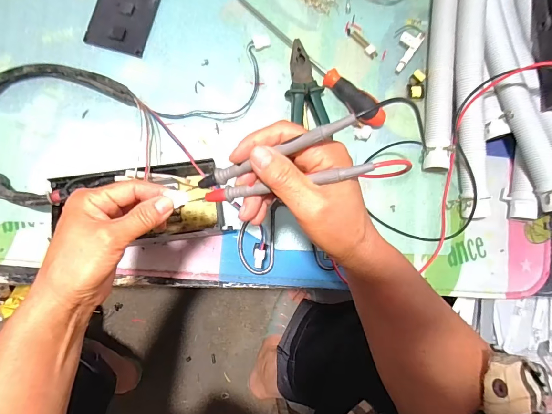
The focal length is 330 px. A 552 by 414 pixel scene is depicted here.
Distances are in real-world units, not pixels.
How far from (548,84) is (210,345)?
71.1 centimetres

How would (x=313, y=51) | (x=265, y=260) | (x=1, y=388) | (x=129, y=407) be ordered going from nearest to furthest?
(x=1, y=388) < (x=265, y=260) < (x=313, y=51) < (x=129, y=407)

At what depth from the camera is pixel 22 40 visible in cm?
46.5

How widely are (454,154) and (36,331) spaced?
0.508m

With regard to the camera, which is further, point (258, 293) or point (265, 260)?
point (258, 293)

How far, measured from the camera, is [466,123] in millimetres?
458

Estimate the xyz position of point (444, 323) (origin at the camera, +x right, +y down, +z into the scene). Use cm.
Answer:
(13.2, 9.2, 26.7)

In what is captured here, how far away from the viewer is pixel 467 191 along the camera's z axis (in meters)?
0.464

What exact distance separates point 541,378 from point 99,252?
13.48 inches

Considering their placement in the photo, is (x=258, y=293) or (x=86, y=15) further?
(x=258, y=293)

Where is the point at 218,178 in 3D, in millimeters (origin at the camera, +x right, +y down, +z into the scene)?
(-45, -22, 256)

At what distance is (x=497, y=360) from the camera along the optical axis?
0.810 ft

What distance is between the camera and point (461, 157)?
46.3 centimetres

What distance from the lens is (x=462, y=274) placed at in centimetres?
47.8

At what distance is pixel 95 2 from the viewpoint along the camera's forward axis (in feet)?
1.540

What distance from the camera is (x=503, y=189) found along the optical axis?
48.8 cm

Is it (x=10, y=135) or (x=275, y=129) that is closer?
(x=275, y=129)

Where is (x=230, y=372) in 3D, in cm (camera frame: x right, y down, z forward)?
(-9.8, 35.1, 70.0)

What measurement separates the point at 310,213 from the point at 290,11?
0.396m

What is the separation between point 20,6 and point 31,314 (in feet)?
1.570

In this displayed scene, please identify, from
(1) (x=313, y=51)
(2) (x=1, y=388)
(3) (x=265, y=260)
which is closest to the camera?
(2) (x=1, y=388)

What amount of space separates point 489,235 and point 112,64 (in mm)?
587

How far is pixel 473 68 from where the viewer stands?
449 mm
